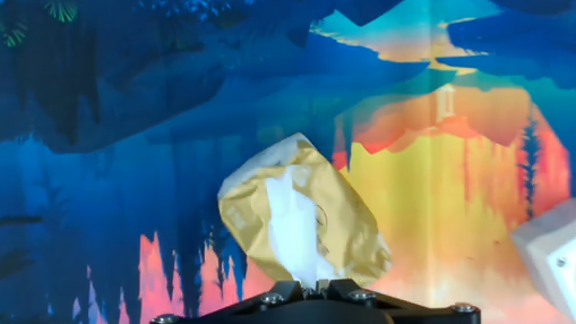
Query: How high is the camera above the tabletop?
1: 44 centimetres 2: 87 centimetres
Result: 1
